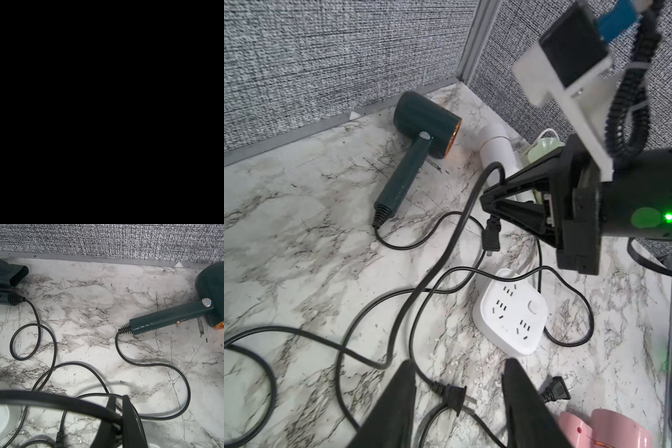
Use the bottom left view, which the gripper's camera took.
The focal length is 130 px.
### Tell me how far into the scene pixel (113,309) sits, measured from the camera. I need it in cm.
31.0 centimeters

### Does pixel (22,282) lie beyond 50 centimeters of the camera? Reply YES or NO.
NO

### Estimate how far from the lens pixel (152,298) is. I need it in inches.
12.0 inches

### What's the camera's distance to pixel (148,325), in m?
0.257 meters

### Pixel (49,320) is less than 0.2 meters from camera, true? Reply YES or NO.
NO

